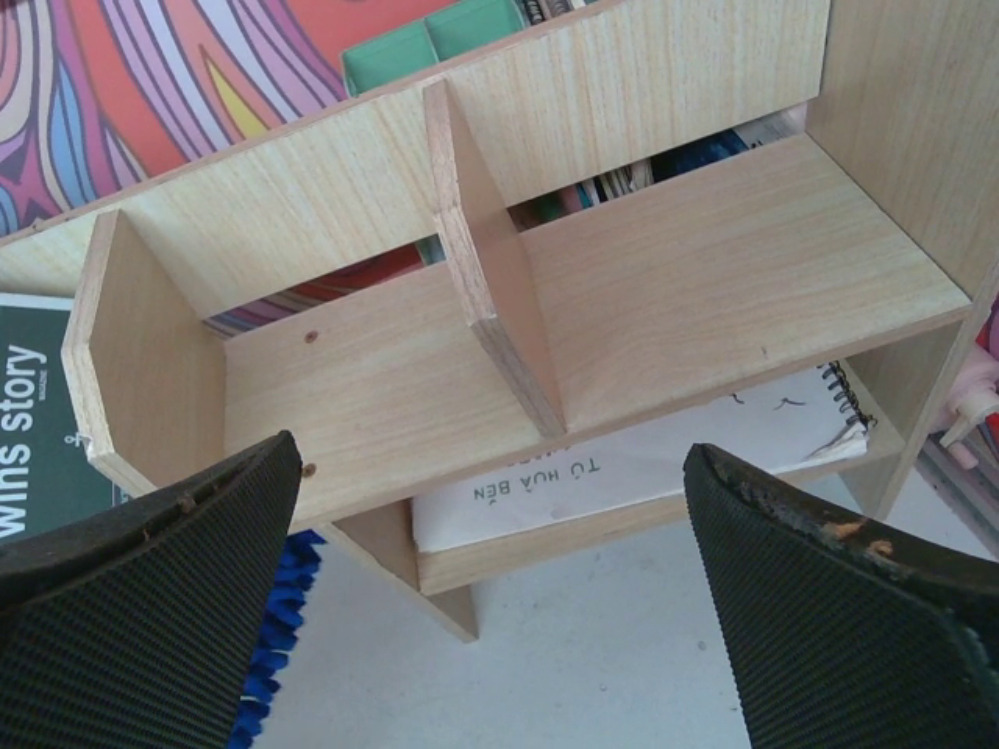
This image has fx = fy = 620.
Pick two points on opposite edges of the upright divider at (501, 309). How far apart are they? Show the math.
Physical size ≈ 16.5 cm
Opposite edges: (432, 85), (540, 432)
Size in pixels = √((540 − 432)² + (432 − 85)²) = 363 px
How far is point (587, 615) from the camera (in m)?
0.478
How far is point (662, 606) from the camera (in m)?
0.467
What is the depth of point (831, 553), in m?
0.085
